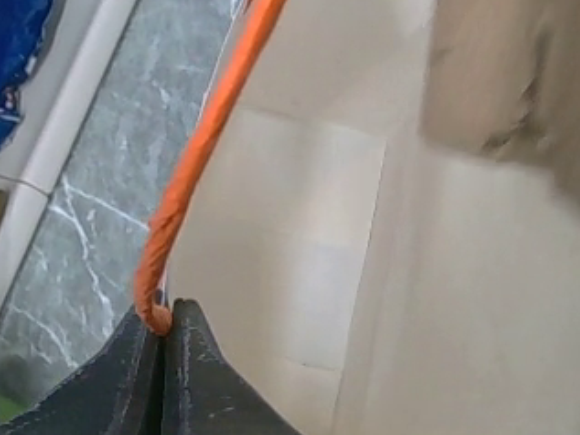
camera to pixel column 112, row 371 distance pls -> 0.098 m.
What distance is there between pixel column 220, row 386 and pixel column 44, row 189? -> 0.456 m.
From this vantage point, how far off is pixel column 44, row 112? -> 0.521 m.
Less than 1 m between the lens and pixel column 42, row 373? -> Yes.
